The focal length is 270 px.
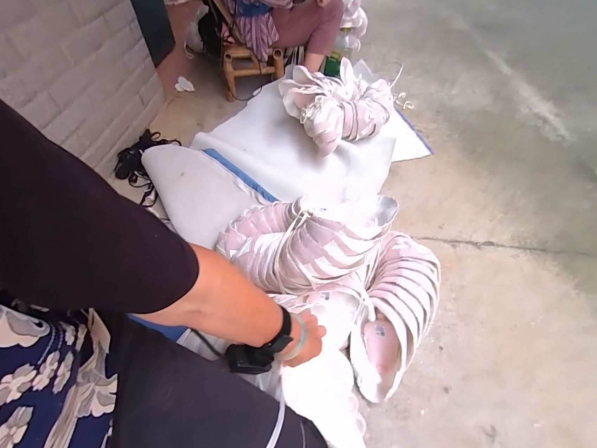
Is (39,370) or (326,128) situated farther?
(326,128)

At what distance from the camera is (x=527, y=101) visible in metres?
1.54

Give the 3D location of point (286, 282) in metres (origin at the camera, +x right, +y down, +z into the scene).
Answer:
(-0.028, 0.135, 0.619)

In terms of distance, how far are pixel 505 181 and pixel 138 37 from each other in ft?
5.10

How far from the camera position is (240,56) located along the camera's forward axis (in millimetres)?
1209

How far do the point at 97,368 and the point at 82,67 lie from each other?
1026 millimetres

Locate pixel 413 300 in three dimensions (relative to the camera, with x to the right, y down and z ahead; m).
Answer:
(0.270, 0.180, 0.636)

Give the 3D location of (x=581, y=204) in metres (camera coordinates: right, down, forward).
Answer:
(1.097, -0.077, 1.051)

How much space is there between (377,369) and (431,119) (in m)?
1.24

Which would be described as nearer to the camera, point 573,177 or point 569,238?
point 569,238

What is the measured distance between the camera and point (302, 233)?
1.943 feet

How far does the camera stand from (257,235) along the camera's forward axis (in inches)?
27.60

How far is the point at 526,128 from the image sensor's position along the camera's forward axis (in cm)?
141.3

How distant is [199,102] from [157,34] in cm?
59.9

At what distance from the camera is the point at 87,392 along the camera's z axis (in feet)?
0.80

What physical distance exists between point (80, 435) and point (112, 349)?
0.08 m

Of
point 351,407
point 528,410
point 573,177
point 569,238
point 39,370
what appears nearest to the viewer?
point 39,370

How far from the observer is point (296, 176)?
3.596ft

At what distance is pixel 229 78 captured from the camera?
1.24m

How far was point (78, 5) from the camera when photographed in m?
0.79

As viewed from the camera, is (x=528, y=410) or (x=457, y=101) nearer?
(x=528, y=410)

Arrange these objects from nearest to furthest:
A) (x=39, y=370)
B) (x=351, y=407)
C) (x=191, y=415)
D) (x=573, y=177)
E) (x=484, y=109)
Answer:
1. (x=39, y=370)
2. (x=191, y=415)
3. (x=351, y=407)
4. (x=573, y=177)
5. (x=484, y=109)

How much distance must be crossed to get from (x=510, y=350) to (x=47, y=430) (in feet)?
3.06
